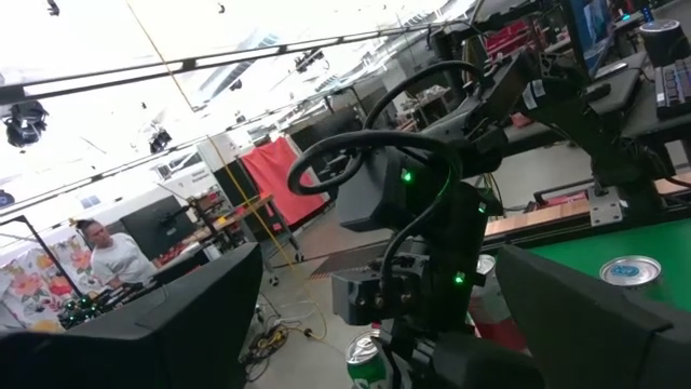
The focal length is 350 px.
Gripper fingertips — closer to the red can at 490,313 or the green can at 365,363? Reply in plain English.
It's the green can that's closer.
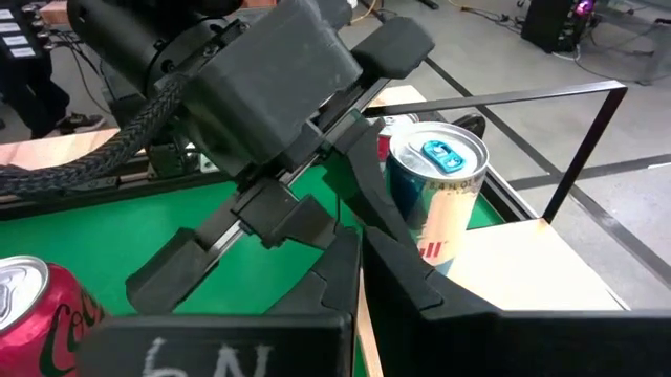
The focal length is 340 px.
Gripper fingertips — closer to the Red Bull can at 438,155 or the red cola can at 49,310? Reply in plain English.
It's the Red Bull can that's closer.
